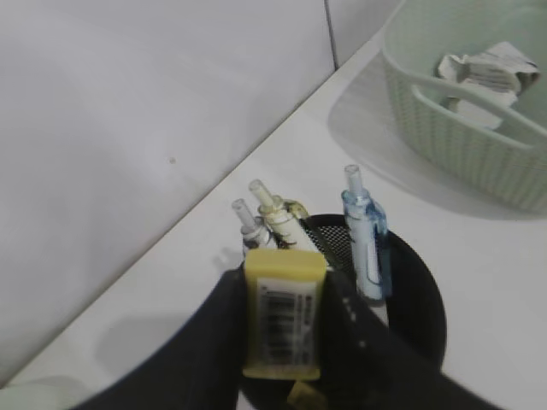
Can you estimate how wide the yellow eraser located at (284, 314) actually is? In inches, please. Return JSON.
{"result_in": 0.7}

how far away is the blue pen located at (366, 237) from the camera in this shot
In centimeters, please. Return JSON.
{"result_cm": 15.9}

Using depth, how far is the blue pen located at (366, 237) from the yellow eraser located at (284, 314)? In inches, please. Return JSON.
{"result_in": 2.5}

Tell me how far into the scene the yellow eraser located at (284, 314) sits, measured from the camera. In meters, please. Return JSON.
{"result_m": 0.107}

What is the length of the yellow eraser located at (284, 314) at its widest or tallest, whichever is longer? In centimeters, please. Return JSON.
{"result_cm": 3.4}

